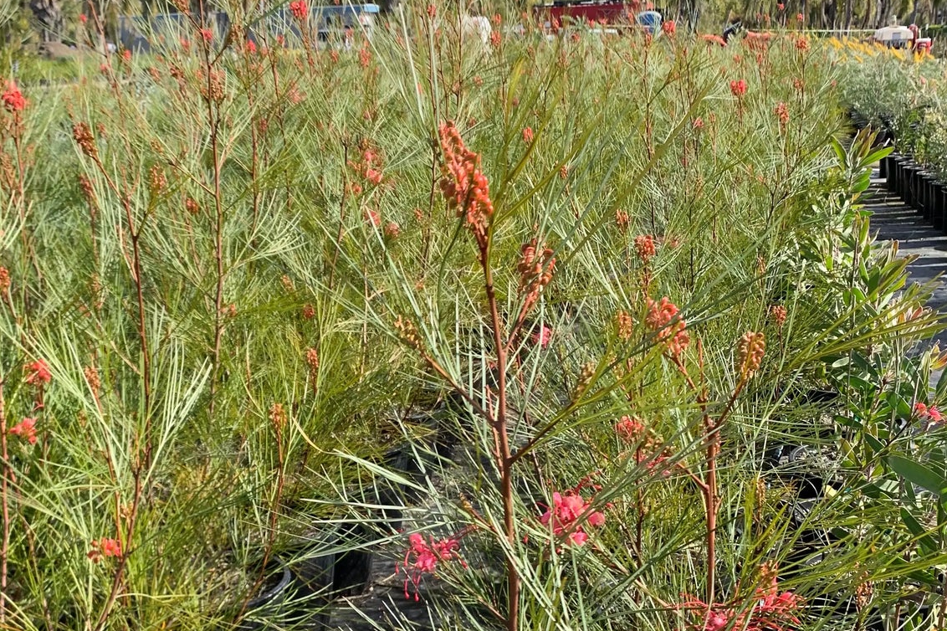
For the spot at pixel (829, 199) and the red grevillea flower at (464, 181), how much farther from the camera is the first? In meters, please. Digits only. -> 0.90
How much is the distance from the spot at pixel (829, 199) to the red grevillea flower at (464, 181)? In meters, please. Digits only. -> 1.09
